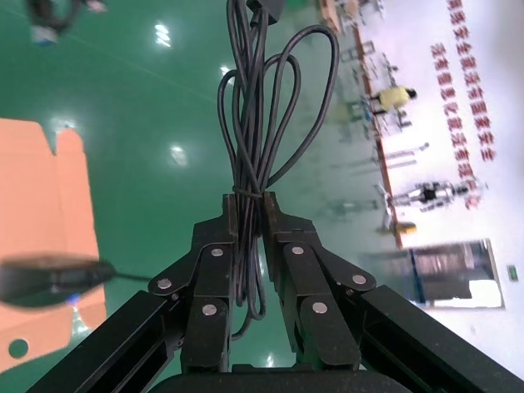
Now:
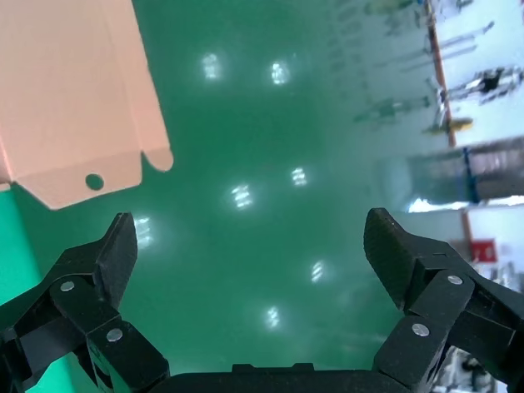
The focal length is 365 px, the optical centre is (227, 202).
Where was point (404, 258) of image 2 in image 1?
on the gripper
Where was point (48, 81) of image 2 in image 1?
out of view
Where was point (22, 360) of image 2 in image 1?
on the gripper
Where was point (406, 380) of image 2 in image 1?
on the gripper
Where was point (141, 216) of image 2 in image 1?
hidden
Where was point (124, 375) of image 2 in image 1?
on the gripper
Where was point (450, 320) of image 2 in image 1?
on the gripper
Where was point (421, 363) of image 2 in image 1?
on the gripper
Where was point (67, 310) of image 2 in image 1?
on the gripper
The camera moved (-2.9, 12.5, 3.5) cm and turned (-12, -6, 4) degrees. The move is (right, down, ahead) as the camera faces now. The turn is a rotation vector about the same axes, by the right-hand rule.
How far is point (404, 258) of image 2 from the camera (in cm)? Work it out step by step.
Match in image 1: it moves with the camera, so can't triangulate
Estimated depth ~ 11.7 cm
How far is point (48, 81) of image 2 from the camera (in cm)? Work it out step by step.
Match in image 1: out of view, so can't triangulate
Estimated depth ~ 44.1 cm
